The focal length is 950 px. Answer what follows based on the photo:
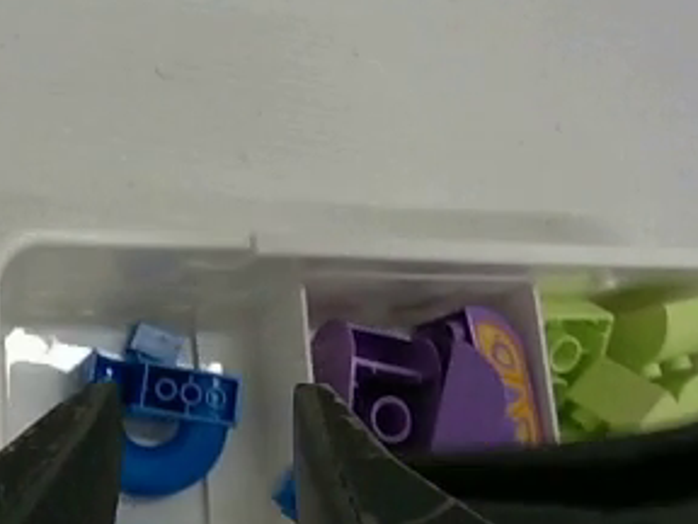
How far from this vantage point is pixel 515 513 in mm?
167

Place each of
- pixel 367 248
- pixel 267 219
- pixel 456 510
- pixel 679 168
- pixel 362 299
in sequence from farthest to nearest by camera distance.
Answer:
pixel 679 168 → pixel 267 219 → pixel 362 299 → pixel 367 248 → pixel 456 510

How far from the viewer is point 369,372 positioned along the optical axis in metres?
0.28

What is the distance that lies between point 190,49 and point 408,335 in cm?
12.9

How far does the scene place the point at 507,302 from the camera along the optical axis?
329 mm

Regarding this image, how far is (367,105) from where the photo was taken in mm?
370

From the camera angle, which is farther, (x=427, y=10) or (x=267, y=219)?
(x=427, y=10)

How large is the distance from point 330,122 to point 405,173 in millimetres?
35

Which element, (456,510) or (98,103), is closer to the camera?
(456,510)

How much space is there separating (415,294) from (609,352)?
0.277 ft

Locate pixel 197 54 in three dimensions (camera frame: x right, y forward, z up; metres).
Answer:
(-0.055, 0.341, 0.075)

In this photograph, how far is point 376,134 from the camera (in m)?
0.37

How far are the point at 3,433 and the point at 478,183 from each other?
22.4 cm

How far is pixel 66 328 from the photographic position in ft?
0.95

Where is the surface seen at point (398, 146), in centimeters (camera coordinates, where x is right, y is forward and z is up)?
(1.8, 37.1, 4.4)

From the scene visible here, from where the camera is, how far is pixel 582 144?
16.39 inches

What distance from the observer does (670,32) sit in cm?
46.3

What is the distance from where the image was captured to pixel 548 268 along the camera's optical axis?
30.9cm

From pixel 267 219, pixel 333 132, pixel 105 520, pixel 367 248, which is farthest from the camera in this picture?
pixel 333 132

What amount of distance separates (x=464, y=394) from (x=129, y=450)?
0.330 ft

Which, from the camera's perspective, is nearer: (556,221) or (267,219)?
(267,219)

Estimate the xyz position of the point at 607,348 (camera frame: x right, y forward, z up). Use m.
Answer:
(0.093, 0.354, -0.032)

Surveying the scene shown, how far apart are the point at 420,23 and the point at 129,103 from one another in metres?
0.13
